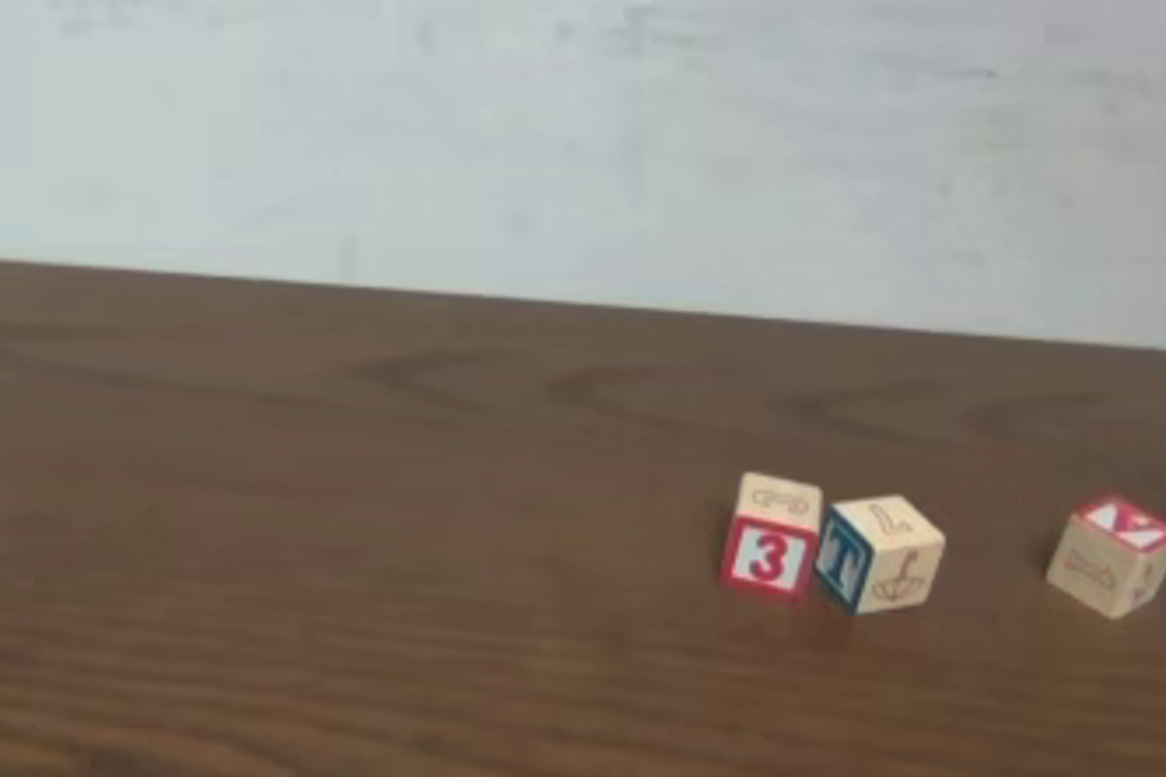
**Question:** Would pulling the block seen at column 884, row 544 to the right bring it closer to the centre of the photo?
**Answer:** No.

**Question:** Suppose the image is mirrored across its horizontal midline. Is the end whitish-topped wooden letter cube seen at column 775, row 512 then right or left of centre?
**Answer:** Right.

